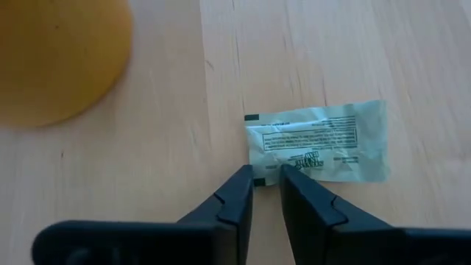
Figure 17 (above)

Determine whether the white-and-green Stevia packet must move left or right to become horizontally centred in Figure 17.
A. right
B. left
B. left
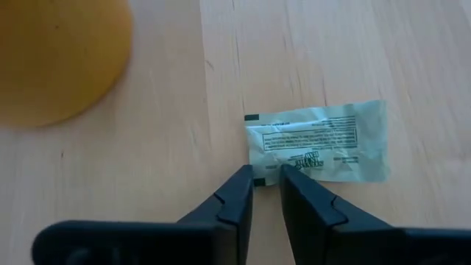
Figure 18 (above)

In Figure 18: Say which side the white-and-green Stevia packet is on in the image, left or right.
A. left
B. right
B. right
